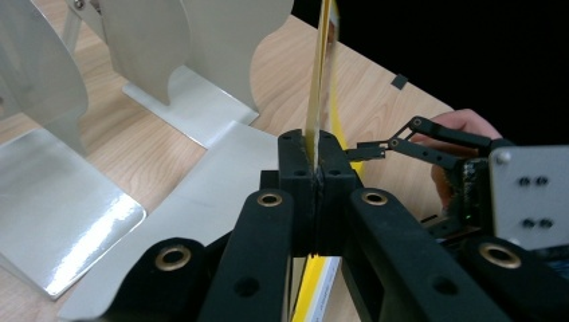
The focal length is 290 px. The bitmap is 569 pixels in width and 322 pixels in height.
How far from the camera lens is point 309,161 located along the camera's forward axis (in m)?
0.094

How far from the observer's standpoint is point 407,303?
0.049 metres

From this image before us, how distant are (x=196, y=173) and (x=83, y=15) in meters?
0.167

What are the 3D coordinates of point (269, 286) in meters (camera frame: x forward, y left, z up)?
(0.051, 0.003, -0.022)

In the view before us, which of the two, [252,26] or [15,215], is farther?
[252,26]

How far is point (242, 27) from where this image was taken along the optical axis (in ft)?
0.968

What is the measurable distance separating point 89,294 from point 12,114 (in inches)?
6.61

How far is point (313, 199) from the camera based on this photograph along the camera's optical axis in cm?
8.5

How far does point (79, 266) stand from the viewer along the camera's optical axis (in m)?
0.209

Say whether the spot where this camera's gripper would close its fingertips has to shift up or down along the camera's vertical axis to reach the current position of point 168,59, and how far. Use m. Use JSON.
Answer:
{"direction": "up", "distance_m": 0.084}

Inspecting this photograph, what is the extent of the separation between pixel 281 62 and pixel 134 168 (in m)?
0.262

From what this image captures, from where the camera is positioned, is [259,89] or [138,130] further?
[259,89]

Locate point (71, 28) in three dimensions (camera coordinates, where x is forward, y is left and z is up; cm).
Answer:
(24.8, 18.2, 11.4)

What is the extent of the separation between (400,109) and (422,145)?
0.256 metres

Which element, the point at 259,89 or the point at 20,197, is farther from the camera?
the point at 259,89

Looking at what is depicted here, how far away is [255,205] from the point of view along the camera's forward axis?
0.075m

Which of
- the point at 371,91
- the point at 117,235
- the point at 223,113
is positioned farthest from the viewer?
the point at 371,91

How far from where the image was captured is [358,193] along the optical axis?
0.261ft

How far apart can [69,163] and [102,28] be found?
12.8 cm

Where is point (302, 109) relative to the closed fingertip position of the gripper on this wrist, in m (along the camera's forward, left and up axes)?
(0.277, -0.019, 0.064)

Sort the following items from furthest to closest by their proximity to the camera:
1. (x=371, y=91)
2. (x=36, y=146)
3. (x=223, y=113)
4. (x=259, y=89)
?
(x=371, y=91) → (x=259, y=89) → (x=223, y=113) → (x=36, y=146)

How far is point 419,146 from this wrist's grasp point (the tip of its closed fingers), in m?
0.143

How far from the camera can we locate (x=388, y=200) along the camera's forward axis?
7.6 cm

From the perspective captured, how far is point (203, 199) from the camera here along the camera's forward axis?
0.881ft

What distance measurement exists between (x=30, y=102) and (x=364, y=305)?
0.894 ft

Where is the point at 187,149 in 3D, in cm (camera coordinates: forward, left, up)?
(29.6, 9.9, 1.2)

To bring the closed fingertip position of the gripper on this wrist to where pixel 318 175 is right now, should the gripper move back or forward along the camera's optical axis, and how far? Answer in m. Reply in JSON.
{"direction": "back", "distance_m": 0.019}
